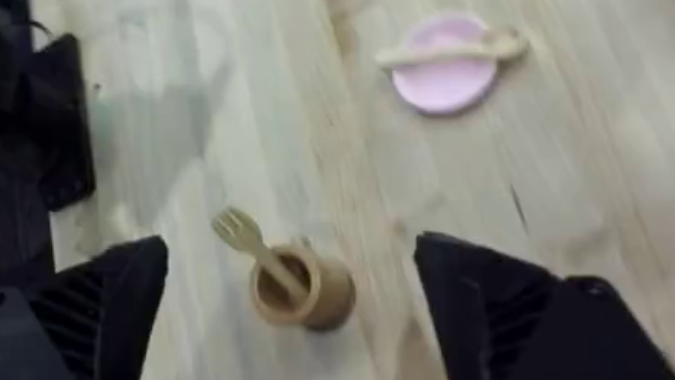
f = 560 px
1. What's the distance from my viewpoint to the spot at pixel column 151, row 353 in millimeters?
Approx. 500 millimetres.
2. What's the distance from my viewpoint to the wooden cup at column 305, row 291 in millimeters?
Approx. 425 millimetres.
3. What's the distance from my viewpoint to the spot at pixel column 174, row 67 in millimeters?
Approx. 557 millimetres.
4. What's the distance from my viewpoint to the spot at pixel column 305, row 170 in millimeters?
Approx. 476 millimetres.
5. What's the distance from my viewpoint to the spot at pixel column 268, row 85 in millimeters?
Approx. 510 millimetres.
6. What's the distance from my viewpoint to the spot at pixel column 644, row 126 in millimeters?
Approx. 387 millimetres.
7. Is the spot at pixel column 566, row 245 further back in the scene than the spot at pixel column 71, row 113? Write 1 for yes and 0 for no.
0
